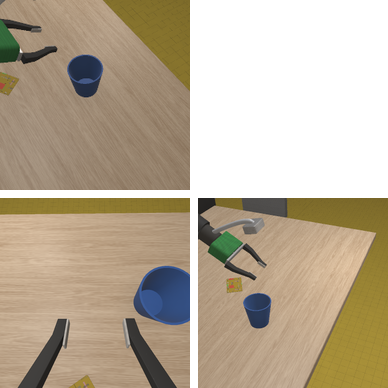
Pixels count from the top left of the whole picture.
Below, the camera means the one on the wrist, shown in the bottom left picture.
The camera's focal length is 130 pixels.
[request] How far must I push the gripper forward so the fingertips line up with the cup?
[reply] 8.7 cm
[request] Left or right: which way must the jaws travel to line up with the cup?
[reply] right
